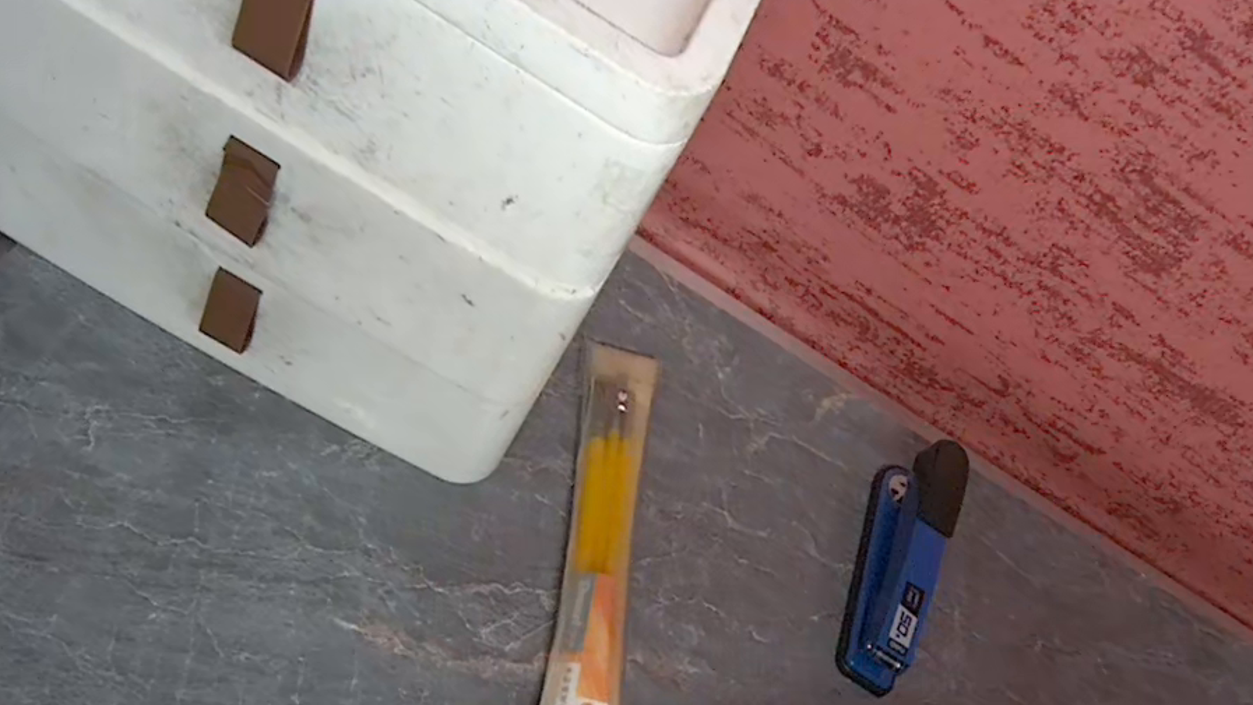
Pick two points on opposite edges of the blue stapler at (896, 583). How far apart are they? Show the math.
True span: about 14.5 cm
Edges: (871, 692), (928, 447)
Apparent span = sqrt((928 - 871)^2 + (692 - 447)^2) = 252 px
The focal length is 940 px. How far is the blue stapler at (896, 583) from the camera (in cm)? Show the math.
Distance = focal length * true span / apparent span = 940 * 14.5 / 252 = 54.1 cm
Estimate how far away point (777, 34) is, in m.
0.541
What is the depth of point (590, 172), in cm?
33.1
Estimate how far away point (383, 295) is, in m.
0.392
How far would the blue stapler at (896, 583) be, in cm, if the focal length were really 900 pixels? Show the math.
Distance = focal length * true span / apparent span = 900 * 14.5 / 252 = 51.8 cm
